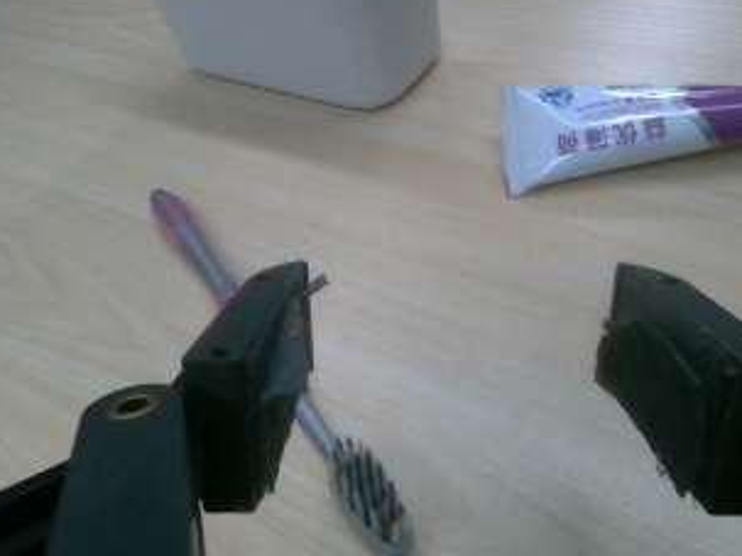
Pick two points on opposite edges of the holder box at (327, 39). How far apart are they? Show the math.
Actual size: about 14.0 cm
Edges: (177, 39), (439, 39)
Size in pixels = 439 - 177 = 262 px
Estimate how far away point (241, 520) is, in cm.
14.5
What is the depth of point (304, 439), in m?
0.16
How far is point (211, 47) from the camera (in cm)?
27.4
